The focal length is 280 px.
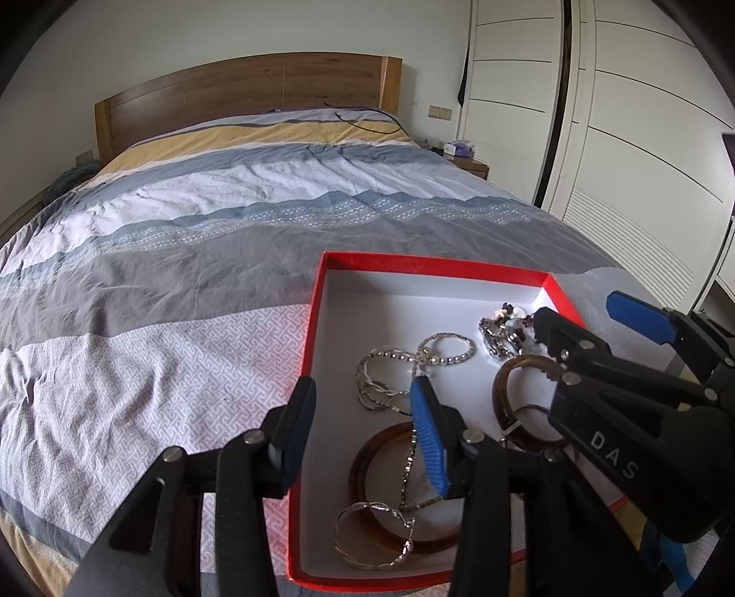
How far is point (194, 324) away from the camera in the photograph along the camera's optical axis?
19.4cm

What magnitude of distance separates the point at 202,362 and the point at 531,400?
0.231 meters

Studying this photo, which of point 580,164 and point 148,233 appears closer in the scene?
point 148,233

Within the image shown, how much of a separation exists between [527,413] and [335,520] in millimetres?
137

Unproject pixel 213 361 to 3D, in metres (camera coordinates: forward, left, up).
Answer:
(0.173, 0.104, -0.036)

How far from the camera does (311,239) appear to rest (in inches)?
11.85

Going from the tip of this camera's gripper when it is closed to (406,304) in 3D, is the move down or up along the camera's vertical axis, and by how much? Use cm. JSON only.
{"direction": "up", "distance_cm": 3.8}

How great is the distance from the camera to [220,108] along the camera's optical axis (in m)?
1.070

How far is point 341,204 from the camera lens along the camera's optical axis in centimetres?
38.8

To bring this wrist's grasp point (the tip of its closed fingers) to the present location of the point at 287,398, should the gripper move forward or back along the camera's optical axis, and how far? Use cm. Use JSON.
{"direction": "forward", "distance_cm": 2.7}

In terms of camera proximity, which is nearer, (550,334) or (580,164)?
(550,334)

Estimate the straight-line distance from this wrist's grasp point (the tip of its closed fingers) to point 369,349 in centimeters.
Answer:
6.0

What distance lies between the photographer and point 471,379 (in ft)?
0.583

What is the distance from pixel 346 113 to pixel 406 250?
1207mm

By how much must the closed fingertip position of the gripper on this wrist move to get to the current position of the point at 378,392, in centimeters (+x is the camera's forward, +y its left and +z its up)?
(3.5, -0.9, -1.5)

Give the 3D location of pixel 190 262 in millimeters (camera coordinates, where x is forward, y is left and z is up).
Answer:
(259, 186, 50)

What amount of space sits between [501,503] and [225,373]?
171 millimetres

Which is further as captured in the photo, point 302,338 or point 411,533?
point 302,338

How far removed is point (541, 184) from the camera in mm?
1081

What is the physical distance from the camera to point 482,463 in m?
0.064

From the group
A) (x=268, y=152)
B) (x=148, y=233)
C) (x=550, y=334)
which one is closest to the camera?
(x=550, y=334)

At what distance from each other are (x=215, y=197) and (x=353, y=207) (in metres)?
0.259

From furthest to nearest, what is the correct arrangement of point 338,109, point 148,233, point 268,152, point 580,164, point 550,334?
point 338,109
point 580,164
point 268,152
point 148,233
point 550,334

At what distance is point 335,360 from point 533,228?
1.330 feet

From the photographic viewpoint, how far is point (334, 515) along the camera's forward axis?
10.9 cm

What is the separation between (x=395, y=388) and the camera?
0.168 meters

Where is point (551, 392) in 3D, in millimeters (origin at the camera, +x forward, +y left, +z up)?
(169, -139, -62)
